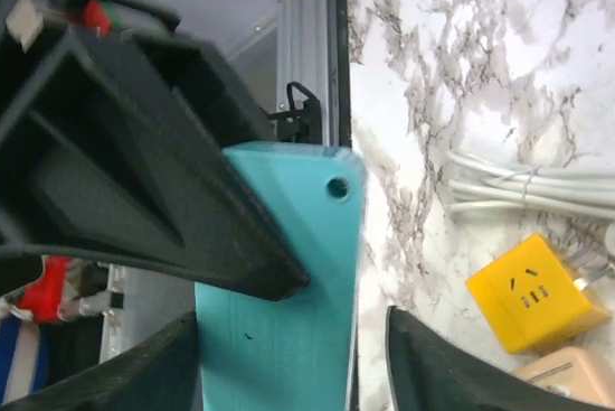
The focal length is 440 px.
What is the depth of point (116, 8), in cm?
12.2
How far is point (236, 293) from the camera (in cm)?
13.8
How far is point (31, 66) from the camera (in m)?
0.12
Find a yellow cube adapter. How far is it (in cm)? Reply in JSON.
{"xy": [536, 309], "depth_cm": 27.3}
